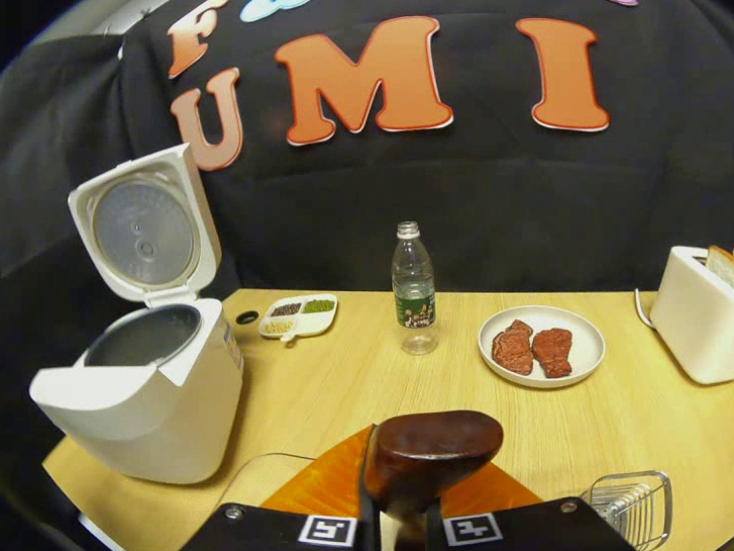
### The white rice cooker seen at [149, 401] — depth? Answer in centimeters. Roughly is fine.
20 centimeters

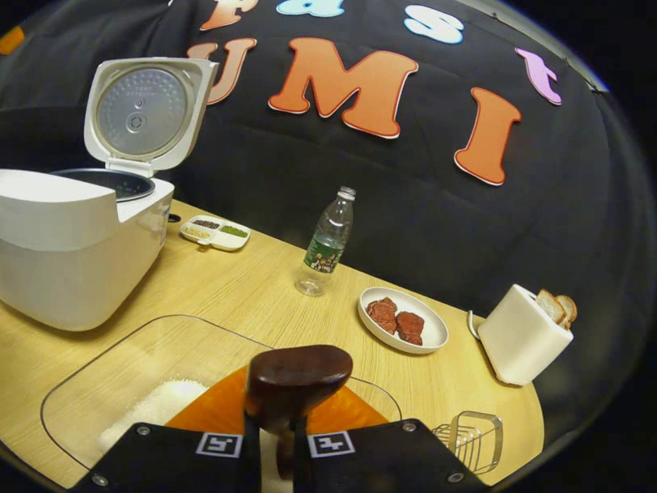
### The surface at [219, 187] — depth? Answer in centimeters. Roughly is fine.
71 centimeters

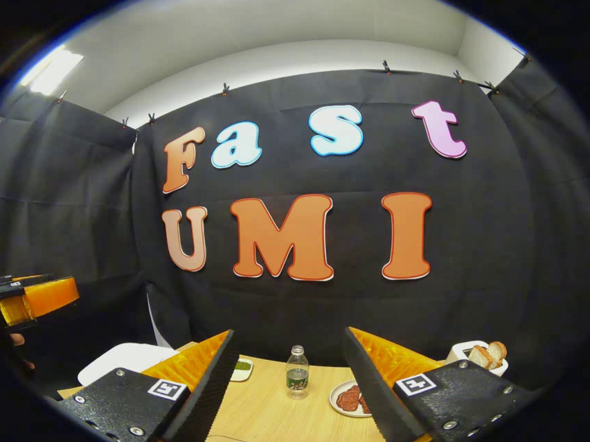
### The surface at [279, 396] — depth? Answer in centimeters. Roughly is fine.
43 centimeters

